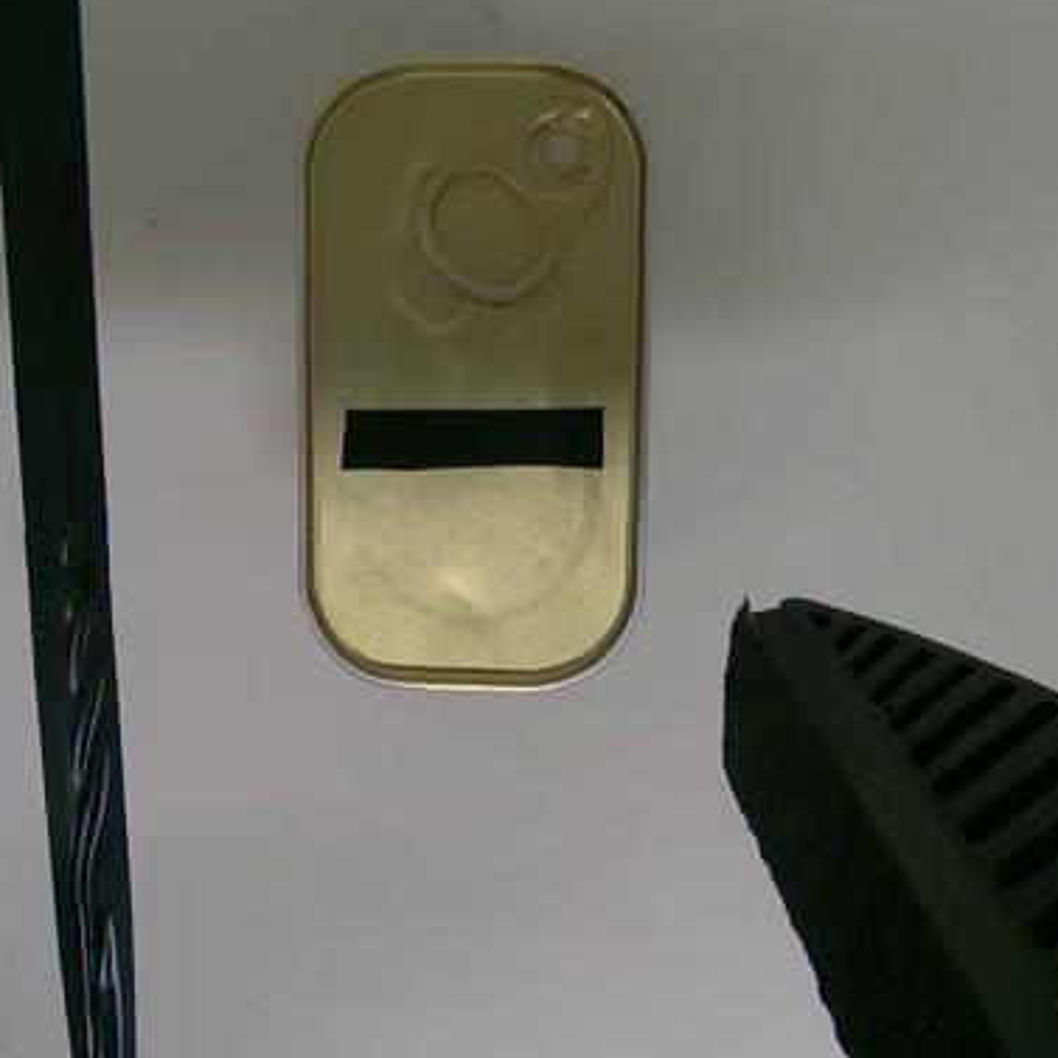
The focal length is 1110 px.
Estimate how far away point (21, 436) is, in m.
0.23
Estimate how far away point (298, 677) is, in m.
0.24
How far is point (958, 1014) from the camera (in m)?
0.07
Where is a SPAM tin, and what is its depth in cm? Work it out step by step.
Location: (475, 571)
Opposite edges: (474, 63), (474, 686)
Size in the image = 686 - 63 = 623 px
Actual size: about 10.0 cm
Depth = focal length * actual size / size in the image = 1110 * 10.0 / 623 = 17.8 cm
